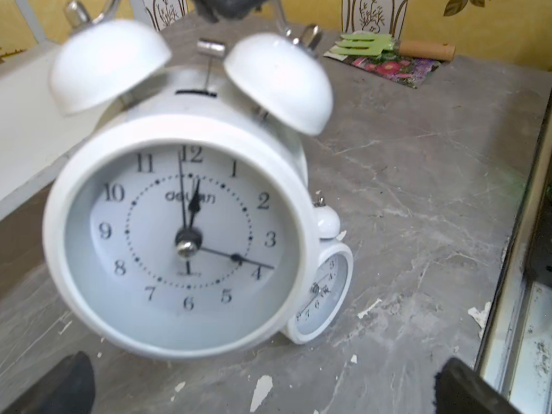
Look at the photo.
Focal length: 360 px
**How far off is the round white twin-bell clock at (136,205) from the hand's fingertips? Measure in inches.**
roughly 2.2 in

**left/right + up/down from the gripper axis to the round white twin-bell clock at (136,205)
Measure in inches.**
1.4 in left, then 1.3 in up

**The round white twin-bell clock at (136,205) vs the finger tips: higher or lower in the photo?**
higher

